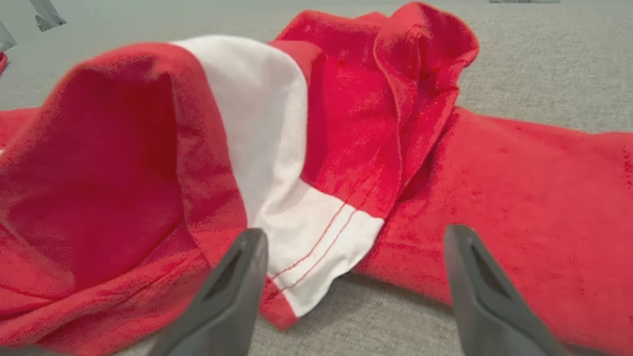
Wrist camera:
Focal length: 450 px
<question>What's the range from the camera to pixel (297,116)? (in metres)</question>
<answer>Approx. 0.166 m</answer>
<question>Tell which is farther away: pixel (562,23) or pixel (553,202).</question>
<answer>Pixel (562,23)</answer>
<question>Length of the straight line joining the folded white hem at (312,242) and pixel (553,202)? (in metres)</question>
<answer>Approx. 0.082 m</answer>
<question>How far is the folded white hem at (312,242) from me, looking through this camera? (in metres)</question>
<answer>Approx. 0.156 m</answer>
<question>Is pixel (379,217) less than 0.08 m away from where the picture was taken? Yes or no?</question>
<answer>No</answer>
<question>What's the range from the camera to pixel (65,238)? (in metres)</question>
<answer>Approx. 0.163 m</answer>
